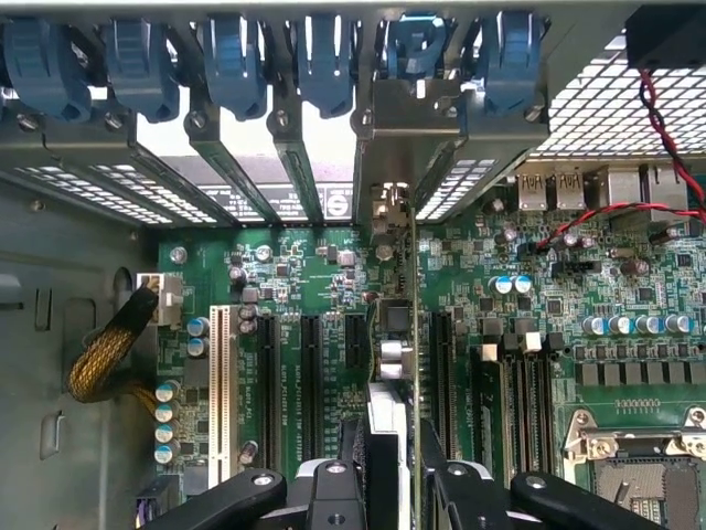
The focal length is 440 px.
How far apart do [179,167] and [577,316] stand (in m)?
0.190

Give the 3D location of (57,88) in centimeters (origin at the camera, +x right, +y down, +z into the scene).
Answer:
(-6.3, -3.9, 9.3)

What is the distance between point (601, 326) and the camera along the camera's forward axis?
20.6 cm

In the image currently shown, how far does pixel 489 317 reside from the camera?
209 millimetres

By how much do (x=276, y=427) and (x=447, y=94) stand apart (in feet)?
0.540

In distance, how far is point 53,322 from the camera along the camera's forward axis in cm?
14.8

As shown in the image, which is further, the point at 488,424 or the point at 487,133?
the point at 488,424

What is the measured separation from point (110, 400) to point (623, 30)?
213 millimetres

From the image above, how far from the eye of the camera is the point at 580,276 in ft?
0.700

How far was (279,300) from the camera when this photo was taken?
0.211 m

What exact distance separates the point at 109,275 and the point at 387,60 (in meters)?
0.148

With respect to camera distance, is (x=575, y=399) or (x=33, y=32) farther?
(x=575, y=399)

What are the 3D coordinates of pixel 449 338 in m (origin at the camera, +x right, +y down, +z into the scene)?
(0.046, 0.032, 0.205)

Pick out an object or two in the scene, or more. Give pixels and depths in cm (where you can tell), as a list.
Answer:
- gpu (400, 331)
- green motherboard (308, 265): 21.3 cm

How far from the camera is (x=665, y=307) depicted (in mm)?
212

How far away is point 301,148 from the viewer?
0.113 m

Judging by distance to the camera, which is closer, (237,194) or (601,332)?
(237,194)

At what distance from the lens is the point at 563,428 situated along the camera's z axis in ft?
0.677
